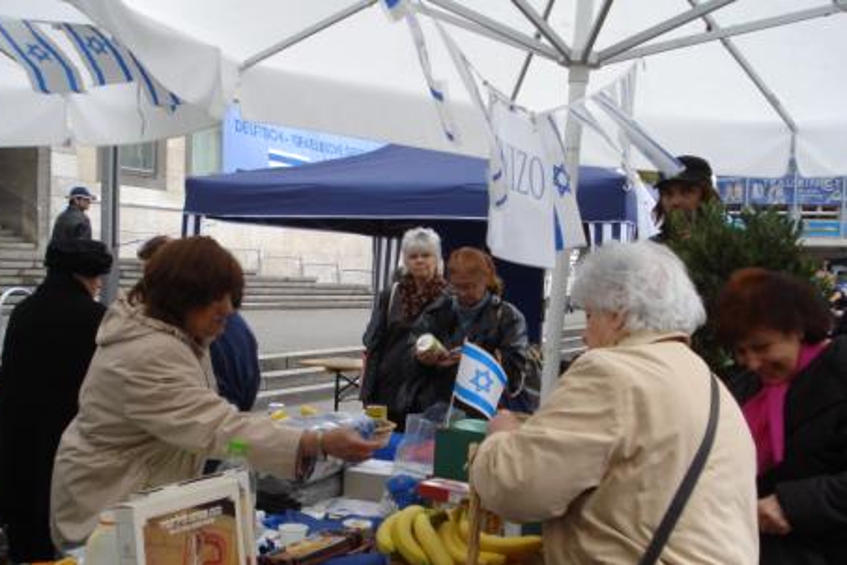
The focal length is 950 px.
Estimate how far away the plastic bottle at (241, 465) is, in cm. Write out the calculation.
Opposite edges: (235, 437), (253, 509)
True size ≈ 19.7 cm
Apparent size = √((253 - 235)² + (509 - 437)²) = 74 px
Depth = focal length · true size / apparent size = 950 · 19.7 / 74 = 252.9 cm
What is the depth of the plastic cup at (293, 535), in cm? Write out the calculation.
Opposite edges: (278, 528), (308, 528)
True size ≈ 9.0 cm
Apparent size = 308 - 278 = 30 px
Depth = focal length · true size / apparent size = 950 · 9.0 / 30 = 285.0 cm
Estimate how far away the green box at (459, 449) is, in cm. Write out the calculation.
Opposite edges: (463, 418), (463, 481)
True size ≈ 17.9 cm
Apparent size = 481 - 418 = 63 px
Depth = focal length · true size / apparent size = 950 · 17.9 / 63 = 269.9 cm
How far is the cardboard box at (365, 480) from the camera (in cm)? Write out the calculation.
Opposite edges: (343, 472), (392, 472)
True size ≈ 18.1 cm
Apparent size = 392 - 343 = 49 px
Depth = focal length · true size / apparent size = 950 · 18.1 / 49 = 350.9 cm
